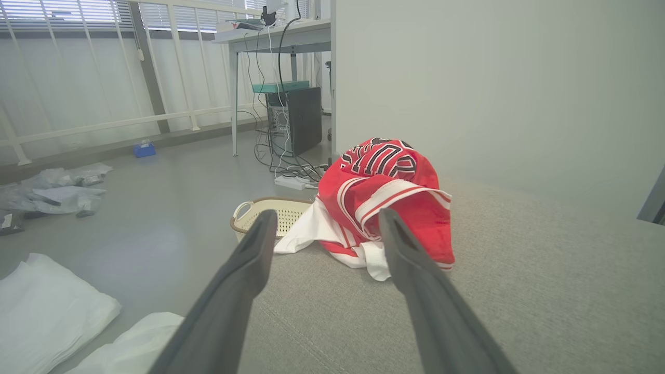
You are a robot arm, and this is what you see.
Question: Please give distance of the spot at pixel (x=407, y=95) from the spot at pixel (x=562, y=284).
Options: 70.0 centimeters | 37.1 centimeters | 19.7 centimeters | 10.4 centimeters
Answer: 70.0 centimeters

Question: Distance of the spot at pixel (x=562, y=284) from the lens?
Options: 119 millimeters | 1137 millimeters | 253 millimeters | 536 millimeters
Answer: 253 millimeters

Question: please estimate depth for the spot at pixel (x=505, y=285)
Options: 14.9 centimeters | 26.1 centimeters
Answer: 26.1 centimeters

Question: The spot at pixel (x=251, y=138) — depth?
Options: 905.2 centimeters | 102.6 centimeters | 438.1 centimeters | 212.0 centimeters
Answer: 212.0 centimeters

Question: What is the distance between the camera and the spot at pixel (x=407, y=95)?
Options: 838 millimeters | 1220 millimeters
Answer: 838 millimeters

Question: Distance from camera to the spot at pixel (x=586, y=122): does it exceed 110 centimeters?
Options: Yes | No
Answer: No

